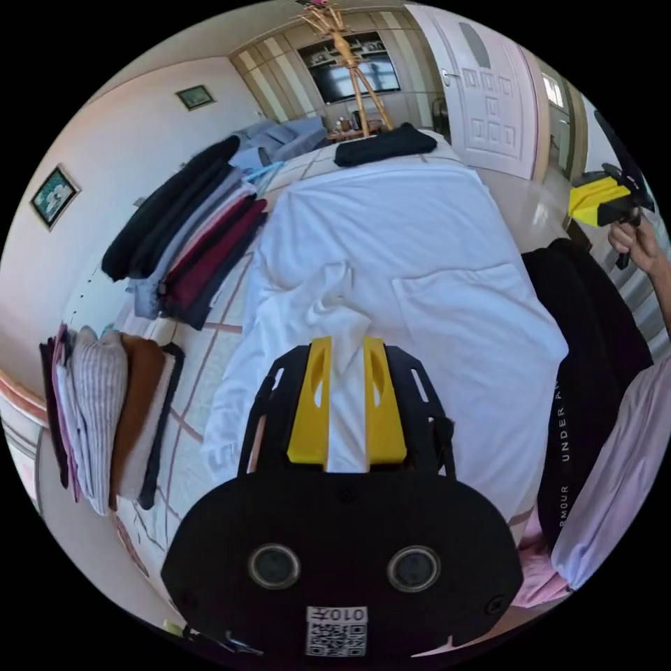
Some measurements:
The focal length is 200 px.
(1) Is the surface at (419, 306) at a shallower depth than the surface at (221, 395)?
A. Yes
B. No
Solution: A.
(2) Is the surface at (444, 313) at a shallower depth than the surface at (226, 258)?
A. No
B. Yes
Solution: B.
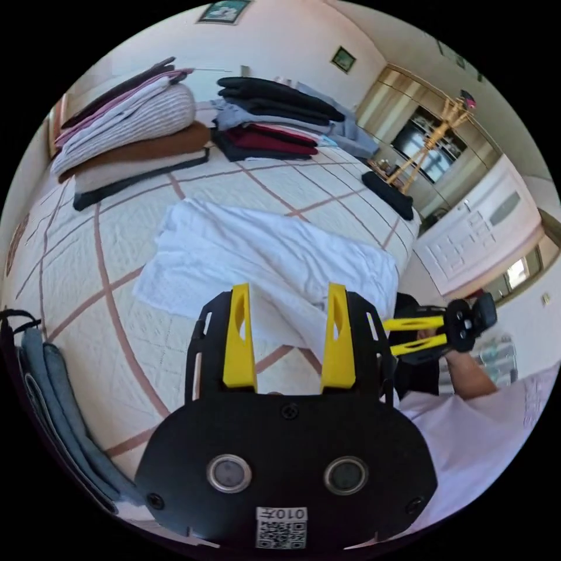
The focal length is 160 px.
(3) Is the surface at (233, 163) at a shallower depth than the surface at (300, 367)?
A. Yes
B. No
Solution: B.
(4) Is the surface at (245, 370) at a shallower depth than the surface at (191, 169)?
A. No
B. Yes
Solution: B.
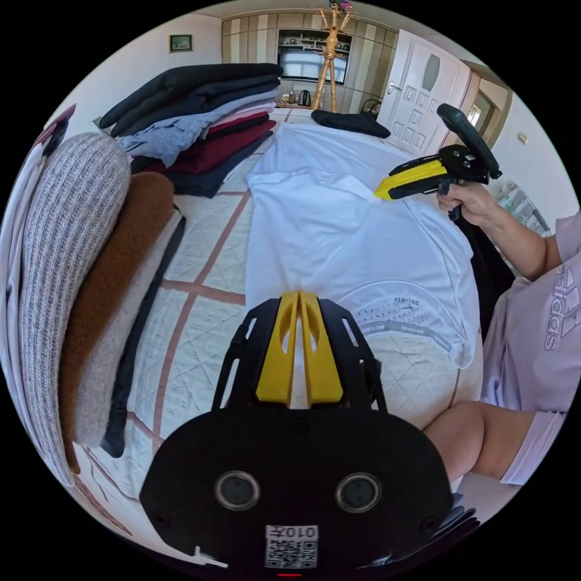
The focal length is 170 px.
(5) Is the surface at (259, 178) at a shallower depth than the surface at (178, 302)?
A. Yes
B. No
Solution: B.
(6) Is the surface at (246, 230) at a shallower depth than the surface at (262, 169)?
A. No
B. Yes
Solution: B.
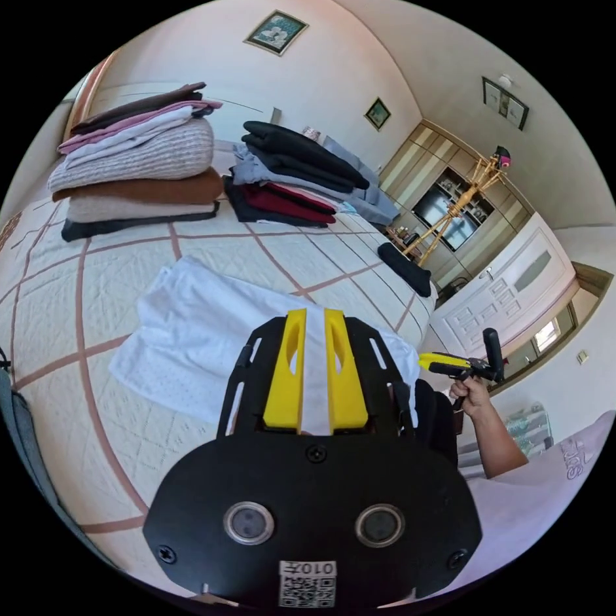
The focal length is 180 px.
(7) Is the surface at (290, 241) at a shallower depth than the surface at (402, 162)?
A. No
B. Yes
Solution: B.
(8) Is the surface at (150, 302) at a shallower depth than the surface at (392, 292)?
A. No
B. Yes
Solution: B.
